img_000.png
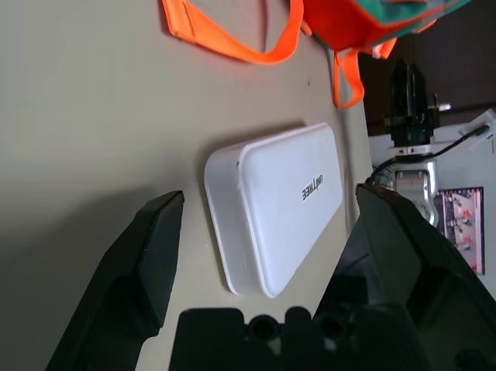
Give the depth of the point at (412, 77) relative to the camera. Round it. It's 40cm away.
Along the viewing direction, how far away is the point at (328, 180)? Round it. That's 28cm.
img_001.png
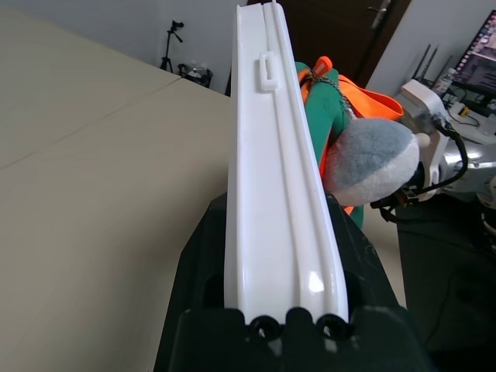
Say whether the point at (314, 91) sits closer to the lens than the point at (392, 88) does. Yes.
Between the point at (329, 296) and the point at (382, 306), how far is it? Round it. They're about 1cm apart.
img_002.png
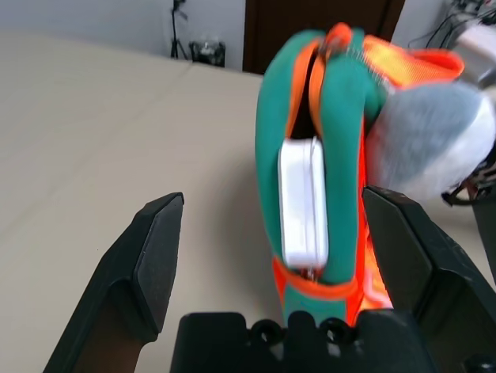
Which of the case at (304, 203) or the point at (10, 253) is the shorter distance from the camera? The case at (304, 203), I think.
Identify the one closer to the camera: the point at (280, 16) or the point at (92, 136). The closer one is the point at (92, 136).
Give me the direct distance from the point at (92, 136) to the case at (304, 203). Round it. I'd say 42cm.
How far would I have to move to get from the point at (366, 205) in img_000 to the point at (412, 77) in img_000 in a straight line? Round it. Around 36cm.
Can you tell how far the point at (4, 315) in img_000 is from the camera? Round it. Estimated at 8cm.
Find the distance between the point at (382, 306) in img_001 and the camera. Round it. Maybe 7cm.
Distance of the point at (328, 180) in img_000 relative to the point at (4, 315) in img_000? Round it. Roughly 24cm.
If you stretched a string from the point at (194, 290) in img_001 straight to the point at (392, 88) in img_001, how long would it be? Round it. Best guess: 225cm.
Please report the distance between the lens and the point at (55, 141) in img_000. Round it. 10cm, roughly.
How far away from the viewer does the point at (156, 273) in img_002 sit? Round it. About 9cm from the camera.
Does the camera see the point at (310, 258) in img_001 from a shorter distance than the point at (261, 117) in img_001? Yes.
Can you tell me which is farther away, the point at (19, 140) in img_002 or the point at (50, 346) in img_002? The point at (19, 140) in img_002 sits farther back.
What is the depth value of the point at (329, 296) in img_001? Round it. About 7cm.
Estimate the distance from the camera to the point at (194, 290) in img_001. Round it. 7cm or so.
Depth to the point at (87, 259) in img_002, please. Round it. 34cm, roughly.
